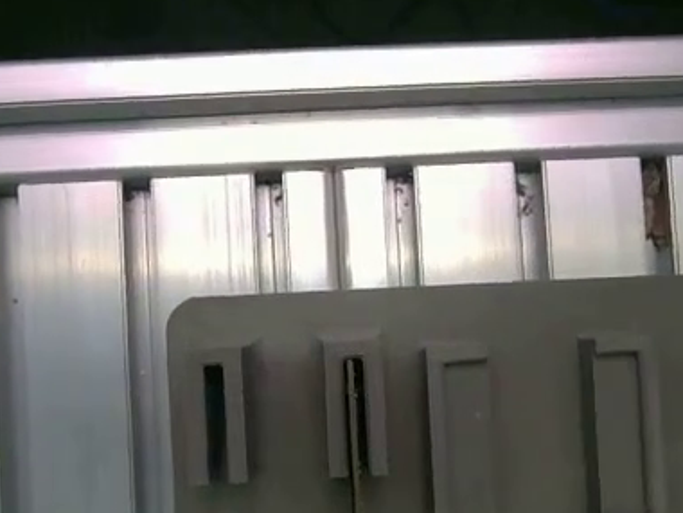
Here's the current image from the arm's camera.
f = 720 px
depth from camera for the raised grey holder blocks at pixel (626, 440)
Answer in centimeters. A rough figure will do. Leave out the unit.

20

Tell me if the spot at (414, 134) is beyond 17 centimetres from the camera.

yes

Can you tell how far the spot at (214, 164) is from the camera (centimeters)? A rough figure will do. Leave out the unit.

22

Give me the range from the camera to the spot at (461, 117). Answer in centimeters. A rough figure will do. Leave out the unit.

22

